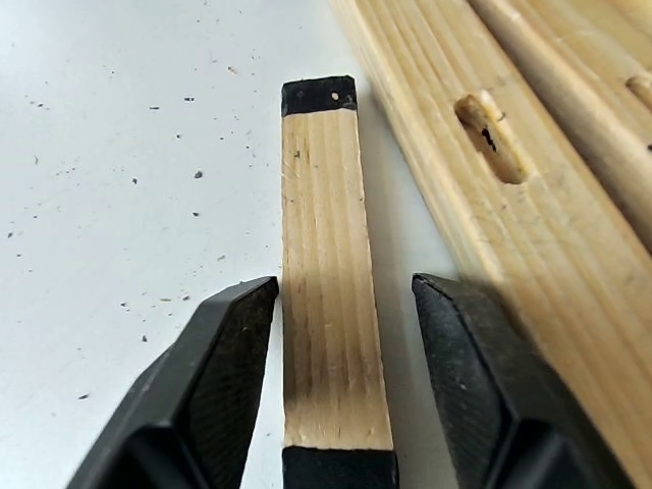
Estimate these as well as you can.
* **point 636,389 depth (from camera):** 7.0 centimeters
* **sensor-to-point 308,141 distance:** 10.9 centimeters
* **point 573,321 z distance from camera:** 7.5 centimeters
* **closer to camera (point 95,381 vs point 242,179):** Point 95,381
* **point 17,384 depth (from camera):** 10.1 centimeters
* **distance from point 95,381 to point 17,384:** 2.7 centimeters
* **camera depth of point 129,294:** 11.1 centimeters
